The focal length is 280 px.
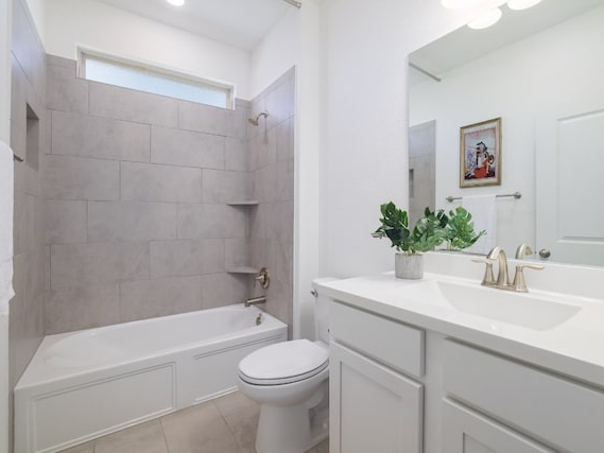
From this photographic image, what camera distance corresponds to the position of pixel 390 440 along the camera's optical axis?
0.88 metres

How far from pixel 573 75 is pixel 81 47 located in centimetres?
286

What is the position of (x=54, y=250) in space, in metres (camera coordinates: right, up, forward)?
(-1.71, -0.17, 2.01)

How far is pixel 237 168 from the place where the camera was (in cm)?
267

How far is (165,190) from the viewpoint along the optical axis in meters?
2.36

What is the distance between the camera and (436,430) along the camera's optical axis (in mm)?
767

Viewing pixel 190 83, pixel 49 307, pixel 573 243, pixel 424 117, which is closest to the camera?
pixel 573 243

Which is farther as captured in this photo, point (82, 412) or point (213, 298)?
point (213, 298)

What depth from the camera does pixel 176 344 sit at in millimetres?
2339

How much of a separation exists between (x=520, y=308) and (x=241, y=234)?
221 centimetres

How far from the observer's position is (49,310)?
6.57 ft

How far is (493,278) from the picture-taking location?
3.47 ft

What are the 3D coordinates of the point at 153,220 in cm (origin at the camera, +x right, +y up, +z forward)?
(-120, 5, 232)

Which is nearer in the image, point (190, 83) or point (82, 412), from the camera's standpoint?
point (82, 412)

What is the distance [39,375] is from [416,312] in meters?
1.89

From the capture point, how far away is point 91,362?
1.94m

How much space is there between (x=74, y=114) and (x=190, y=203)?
3.19 feet

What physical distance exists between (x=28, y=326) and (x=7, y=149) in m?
1.23

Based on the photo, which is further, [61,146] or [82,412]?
[61,146]

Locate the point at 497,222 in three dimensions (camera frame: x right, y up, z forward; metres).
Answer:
(0.81, 0.02, 1.15)

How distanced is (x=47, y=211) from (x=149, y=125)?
926mm

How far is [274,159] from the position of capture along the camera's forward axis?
2.30 metres

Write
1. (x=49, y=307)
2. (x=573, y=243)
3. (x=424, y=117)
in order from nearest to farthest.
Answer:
(x=573, y=243) < (x=424, y=117) < (x=49, y=307)
